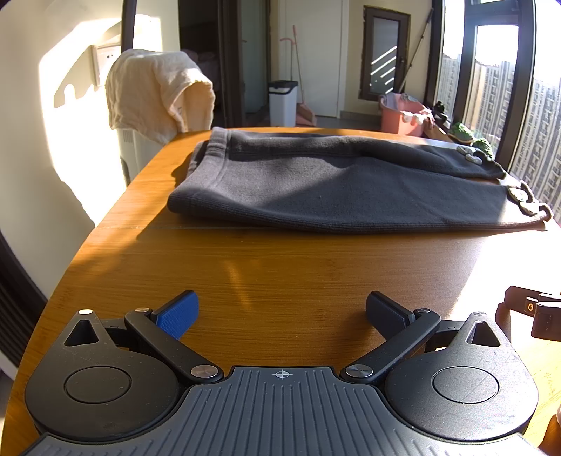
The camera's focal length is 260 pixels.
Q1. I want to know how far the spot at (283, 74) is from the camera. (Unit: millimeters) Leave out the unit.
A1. 2066

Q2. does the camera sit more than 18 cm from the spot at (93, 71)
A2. yes

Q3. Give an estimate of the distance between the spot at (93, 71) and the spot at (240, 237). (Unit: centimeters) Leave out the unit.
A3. 57.2

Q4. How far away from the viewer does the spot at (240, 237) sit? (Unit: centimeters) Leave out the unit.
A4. 20.0

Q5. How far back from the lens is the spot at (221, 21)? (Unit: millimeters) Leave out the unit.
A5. 1147

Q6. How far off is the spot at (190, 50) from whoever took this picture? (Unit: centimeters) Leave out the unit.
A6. 156.4

